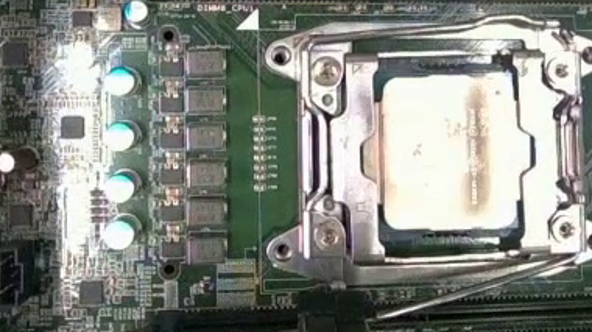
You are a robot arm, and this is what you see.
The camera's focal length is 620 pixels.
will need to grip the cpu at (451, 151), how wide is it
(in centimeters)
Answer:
5 cm
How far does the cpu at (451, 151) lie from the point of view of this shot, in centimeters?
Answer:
18 cm
